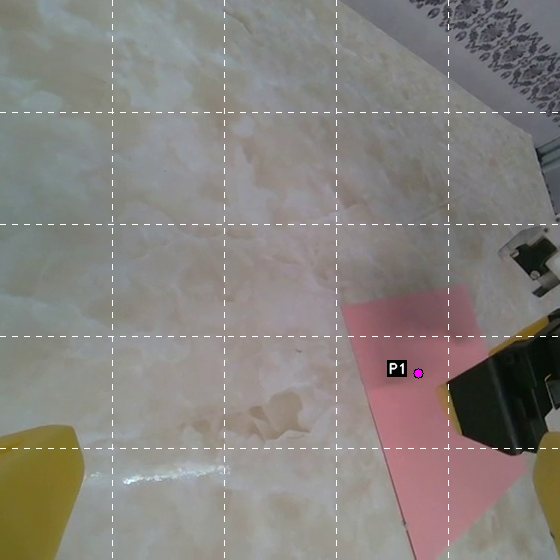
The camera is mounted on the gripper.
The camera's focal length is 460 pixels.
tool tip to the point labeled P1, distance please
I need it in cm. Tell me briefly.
From the fingertips, the distance to the point labeled P1 comes to 30.2 centimetres.
